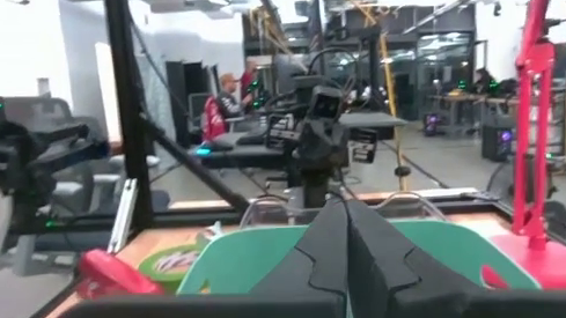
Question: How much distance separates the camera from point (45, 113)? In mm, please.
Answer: 1872 mm

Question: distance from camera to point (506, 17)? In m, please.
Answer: 5.535 m

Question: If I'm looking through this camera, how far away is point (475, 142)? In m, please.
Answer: 6.071 m

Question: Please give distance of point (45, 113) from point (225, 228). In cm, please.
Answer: 154.2 cm

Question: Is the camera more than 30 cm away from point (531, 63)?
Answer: Yes

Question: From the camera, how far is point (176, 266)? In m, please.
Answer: 0.605 m

